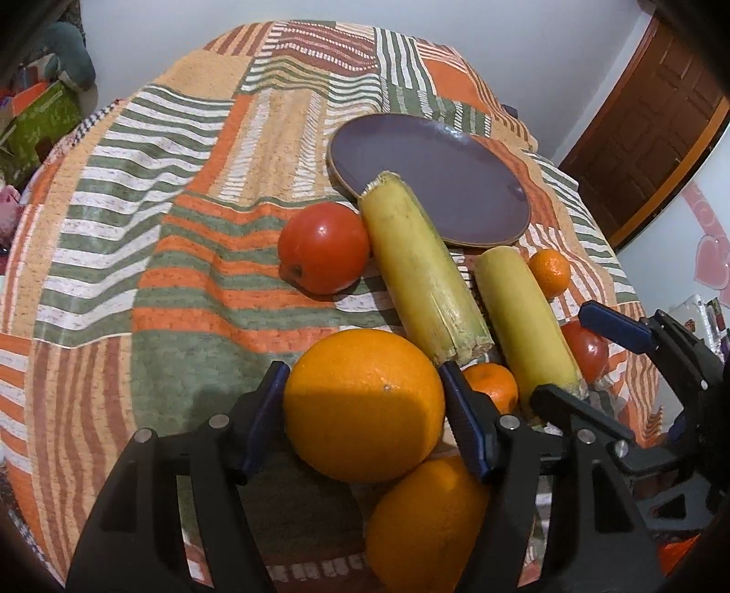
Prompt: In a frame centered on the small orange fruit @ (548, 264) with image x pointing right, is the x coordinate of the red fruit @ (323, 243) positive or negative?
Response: negative

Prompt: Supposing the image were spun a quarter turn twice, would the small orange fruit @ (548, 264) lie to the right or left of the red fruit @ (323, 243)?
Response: left

